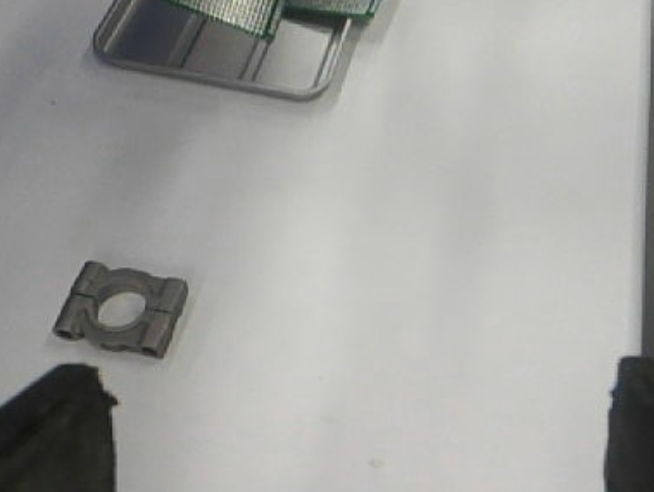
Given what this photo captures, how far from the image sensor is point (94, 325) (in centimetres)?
40.0

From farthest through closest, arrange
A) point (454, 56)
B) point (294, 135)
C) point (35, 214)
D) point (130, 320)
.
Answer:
point (454, 56)
point (294, 135)
point (35, 214)
point (130, 320)

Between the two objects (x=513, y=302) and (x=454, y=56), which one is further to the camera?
(x=454, y=56)

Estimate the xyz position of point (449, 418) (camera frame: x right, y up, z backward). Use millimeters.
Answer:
(55, -77, -381)

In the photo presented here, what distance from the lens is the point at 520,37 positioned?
1.704ft

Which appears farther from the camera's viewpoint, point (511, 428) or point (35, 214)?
point (35, 214)

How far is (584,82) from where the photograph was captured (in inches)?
19.58

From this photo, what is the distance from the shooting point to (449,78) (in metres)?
0.500

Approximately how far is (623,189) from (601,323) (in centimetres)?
8.6

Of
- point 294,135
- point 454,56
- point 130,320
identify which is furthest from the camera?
point 454,56

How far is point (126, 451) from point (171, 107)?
7.91 inches

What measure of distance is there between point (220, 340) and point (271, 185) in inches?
3.77

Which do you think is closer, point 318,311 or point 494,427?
point 494,427

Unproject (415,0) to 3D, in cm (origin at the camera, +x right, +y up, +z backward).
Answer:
(5.6, 15.6, -53.7)

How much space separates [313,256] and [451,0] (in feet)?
0.695

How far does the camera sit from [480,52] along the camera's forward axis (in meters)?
0.512

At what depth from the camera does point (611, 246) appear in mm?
431

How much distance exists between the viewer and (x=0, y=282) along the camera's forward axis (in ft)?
1.376

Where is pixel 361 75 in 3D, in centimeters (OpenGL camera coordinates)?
(2.1, 10.2, -50.2)

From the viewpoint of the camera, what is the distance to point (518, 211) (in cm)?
44.5

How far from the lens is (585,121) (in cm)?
48.0

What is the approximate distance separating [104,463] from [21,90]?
16.37 inches

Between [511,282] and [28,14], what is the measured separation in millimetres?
331
